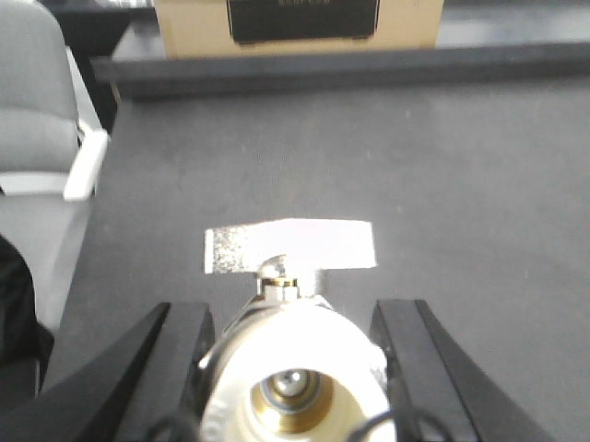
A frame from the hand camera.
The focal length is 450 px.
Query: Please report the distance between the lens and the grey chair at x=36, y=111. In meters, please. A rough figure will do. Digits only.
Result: 1.02
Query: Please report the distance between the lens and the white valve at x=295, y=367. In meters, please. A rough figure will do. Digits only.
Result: 0.10
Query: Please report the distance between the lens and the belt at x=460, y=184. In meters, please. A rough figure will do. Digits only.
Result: 0.67
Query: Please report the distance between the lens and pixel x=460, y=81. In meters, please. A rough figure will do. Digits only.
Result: 0.81
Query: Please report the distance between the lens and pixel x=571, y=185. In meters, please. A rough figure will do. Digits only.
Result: 0.66
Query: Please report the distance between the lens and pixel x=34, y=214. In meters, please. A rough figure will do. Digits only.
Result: 1.06
